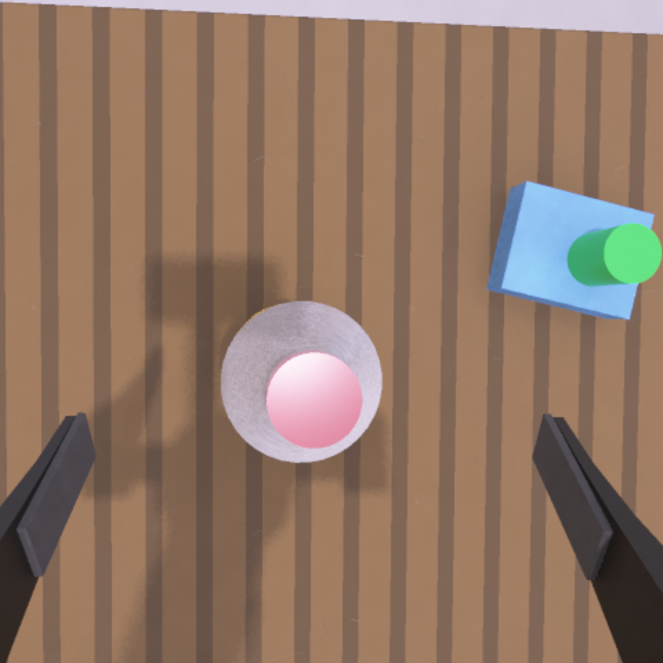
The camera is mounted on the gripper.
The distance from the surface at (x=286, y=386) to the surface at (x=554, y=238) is 22.2 cm.
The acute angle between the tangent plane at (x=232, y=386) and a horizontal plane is 60 deg.
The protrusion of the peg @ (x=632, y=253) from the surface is 3.6 cm.
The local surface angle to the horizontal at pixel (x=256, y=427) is 60 deg.
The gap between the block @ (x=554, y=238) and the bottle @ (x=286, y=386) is 9.4 cm.
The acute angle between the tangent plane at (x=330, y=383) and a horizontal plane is 0 deg.
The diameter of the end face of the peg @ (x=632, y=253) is 3.1 cm.
